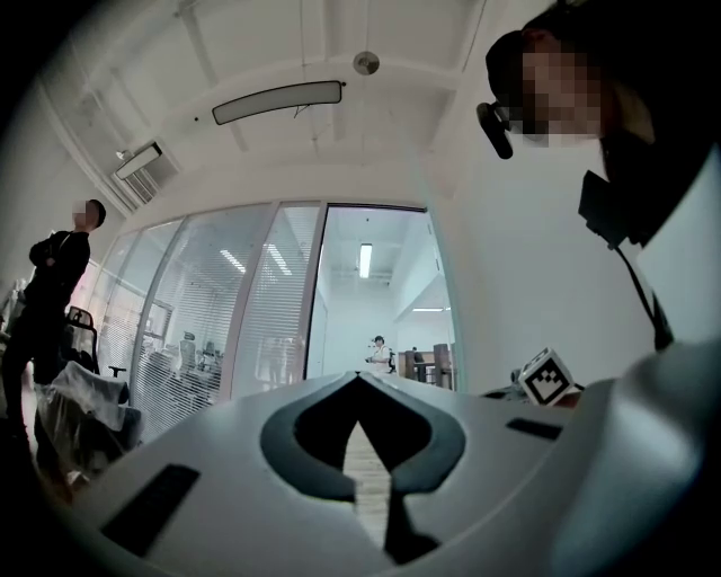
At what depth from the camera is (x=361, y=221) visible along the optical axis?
10.647 feet

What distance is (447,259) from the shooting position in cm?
113.3

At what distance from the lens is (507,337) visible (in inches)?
32.55

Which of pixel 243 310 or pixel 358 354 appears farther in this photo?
pixel 358 354

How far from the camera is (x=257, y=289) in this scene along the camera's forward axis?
40.18 inches

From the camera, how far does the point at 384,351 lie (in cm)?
418.5

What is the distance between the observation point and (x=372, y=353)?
4.172 metres

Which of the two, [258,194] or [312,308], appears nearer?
[312,308]

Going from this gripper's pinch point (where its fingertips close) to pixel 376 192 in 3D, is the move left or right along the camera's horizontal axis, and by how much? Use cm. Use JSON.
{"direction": "right", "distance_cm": 15.1}

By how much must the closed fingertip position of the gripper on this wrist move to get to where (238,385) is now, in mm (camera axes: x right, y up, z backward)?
(-715, -520, -676)

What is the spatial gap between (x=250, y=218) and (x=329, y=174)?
87.6cm

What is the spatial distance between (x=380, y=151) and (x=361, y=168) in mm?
536

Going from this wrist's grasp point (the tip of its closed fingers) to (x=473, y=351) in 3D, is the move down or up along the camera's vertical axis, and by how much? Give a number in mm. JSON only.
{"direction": "down", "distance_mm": 335}

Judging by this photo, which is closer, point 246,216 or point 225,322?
point 225,322

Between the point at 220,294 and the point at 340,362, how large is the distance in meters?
3.602

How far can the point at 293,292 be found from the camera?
1024mm

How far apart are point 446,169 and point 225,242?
87.02 inches

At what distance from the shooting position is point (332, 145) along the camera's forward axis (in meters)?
1.792

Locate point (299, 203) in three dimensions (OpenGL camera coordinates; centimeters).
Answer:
(-52.3, 73.9, -134.1)

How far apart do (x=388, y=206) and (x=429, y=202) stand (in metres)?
0.405

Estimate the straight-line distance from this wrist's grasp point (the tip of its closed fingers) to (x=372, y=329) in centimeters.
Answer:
446.5

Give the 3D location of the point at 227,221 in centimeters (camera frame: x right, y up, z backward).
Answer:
(-120.1, 60.7, -125.3)

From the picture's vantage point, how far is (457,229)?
127.0 cm

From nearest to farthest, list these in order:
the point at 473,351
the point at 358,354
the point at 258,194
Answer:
1. the point at 473,351
2. the point at 258,194
3. the point at 358,354

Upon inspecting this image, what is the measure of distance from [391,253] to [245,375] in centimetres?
378.2

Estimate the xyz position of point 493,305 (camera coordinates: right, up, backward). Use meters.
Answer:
(0.900, -0.119, -0.958)

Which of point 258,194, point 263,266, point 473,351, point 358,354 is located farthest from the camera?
point 358,354
